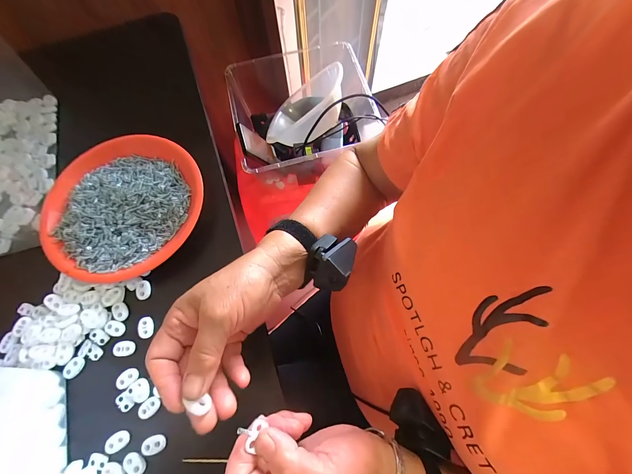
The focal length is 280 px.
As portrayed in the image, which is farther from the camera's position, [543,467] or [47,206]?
[47,206]

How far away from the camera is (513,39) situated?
16.6cm

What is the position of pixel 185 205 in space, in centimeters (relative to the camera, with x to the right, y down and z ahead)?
(-16.4, -4.0, 34.7)

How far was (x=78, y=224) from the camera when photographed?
0.329 m

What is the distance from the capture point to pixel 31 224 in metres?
0.357

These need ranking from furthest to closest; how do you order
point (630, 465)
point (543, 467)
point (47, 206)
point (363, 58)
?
point (363, 58), point (47, 206), point (543, 467), point (630, 465)

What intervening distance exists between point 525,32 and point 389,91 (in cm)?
128.3

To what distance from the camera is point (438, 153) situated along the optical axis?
209mm

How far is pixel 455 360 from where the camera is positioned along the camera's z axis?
0.663 ft

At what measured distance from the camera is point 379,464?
0.192m

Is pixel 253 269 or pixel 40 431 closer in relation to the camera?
pixel 253 269

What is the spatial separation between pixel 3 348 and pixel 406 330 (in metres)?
0.436

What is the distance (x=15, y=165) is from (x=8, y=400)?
30.3cm

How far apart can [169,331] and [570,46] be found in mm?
317

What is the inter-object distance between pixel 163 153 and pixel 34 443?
1.095ft

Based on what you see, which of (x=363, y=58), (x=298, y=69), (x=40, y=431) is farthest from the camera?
(x=363, y=58)

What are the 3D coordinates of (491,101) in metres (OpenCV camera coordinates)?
(0.112, -0.087, 0.176)

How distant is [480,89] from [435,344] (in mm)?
183

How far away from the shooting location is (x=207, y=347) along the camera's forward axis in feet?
0.659

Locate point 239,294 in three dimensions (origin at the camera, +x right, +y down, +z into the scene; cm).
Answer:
(-6.0, 4.5, 21.5)

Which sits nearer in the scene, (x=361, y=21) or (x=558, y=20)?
(x=558, y=20)

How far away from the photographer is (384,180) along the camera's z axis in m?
0.349

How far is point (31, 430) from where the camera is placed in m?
0.266
